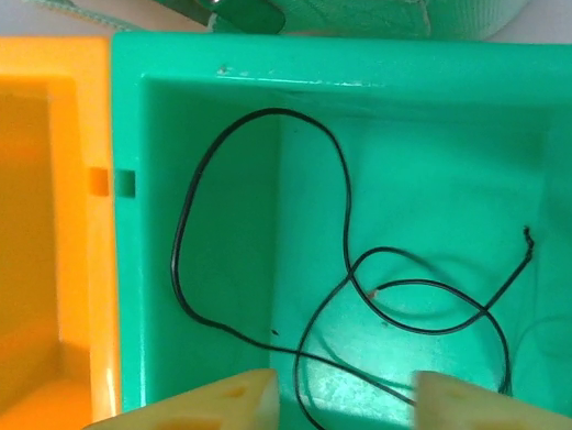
- Give the depth of the orange bin at (54, 269) relative to the camera. No need to be exact.
- 8 inches
- can u tell if the orange bin at (54, 269) is left or right of gripper
- left
